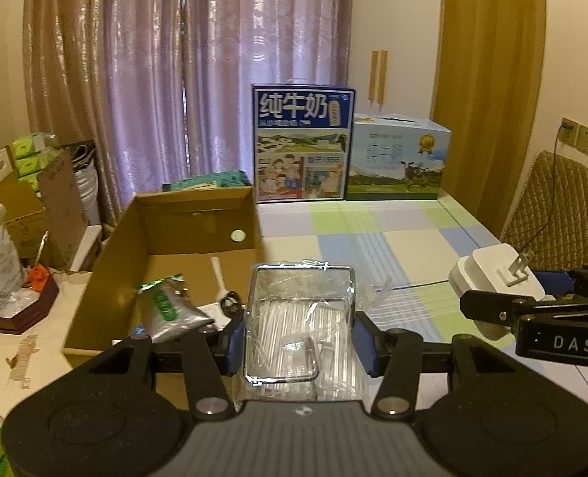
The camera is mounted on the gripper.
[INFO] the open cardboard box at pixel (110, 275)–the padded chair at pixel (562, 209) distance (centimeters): 121.0
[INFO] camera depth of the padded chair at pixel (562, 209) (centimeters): 74.0
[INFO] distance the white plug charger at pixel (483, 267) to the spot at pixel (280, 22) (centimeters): 156.8
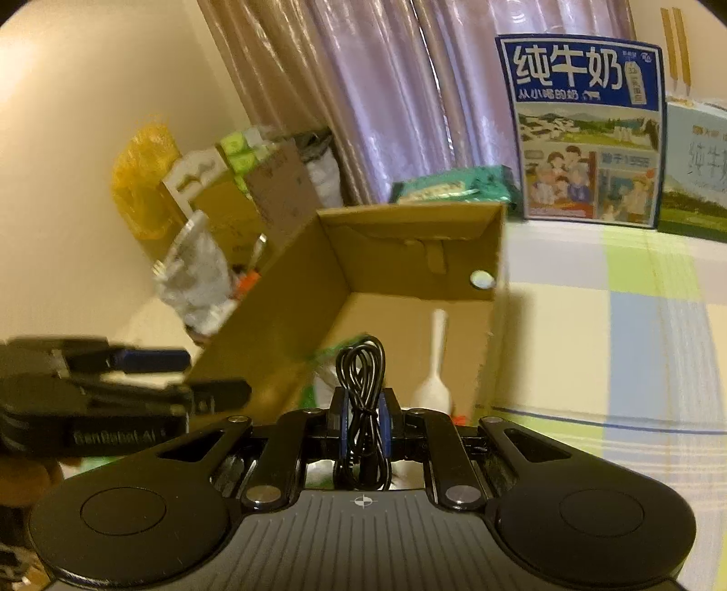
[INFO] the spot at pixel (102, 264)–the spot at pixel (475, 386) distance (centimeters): 151.2
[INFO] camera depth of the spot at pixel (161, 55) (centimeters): 108.8
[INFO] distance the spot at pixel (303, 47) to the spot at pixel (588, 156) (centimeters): 135.9
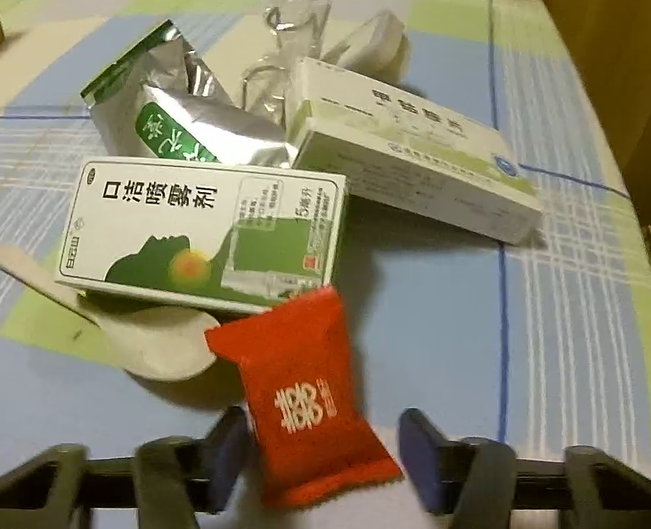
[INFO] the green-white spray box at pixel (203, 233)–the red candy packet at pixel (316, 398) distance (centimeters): 7.5
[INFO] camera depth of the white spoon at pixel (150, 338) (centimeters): 17.9
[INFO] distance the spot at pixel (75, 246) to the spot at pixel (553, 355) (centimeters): 20.3
